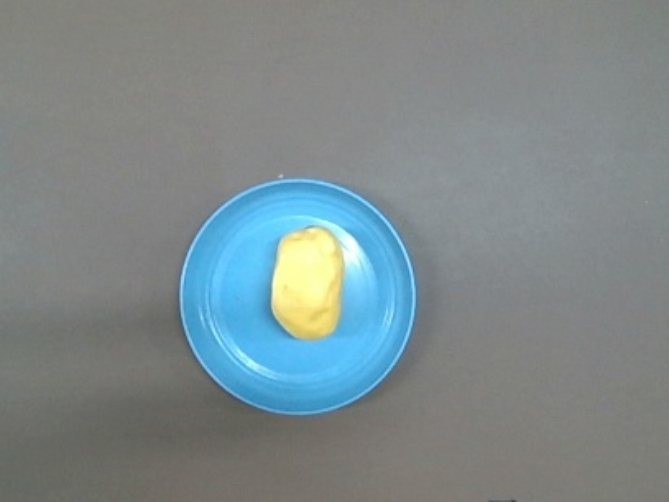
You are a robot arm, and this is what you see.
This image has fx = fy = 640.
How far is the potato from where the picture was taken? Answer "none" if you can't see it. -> Roughly 0.501 m from the viewpoint.
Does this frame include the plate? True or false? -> True
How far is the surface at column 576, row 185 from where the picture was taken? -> It's about 0.543 m away.
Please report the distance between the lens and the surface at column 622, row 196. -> It's roughly 0.541 m from the lens.
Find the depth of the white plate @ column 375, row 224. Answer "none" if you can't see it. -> none
